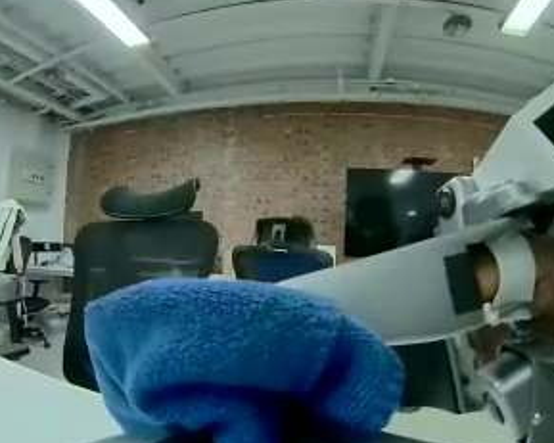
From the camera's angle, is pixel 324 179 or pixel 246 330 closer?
pixel 246 330

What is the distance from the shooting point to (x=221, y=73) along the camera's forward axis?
2941mm

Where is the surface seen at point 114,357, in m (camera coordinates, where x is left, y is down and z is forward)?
(0.049, 0.040, 0.073)

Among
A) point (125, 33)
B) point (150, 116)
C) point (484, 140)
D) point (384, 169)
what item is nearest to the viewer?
point (125, 33)

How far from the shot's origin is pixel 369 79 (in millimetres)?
2679

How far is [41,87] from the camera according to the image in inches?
96.81

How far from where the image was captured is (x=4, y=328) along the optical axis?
3.168ft

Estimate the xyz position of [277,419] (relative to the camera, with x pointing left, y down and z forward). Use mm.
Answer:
(-1, 60, 76)

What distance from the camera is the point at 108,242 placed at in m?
0.812

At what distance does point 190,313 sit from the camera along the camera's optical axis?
0.072 metres

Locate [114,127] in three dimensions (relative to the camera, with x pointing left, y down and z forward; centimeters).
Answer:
(186.4, -117.2, 310.0)

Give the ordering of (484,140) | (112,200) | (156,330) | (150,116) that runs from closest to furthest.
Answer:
1. (156,330)
2. (112,200)
3. (484,140)
4. (150,116)

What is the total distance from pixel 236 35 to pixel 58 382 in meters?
2.763

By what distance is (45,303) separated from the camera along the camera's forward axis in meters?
2.007

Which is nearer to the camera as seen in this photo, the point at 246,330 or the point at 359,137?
the point at 246,330

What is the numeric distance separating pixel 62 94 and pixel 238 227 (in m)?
2.508

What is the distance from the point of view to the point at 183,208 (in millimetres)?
836

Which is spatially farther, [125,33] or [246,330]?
[125,33]

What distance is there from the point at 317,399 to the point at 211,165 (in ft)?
9.680

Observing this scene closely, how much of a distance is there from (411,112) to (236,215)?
6.425ft

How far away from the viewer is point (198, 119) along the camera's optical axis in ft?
9.778

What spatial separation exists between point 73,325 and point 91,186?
2.862 meters

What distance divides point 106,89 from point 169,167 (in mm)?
1109
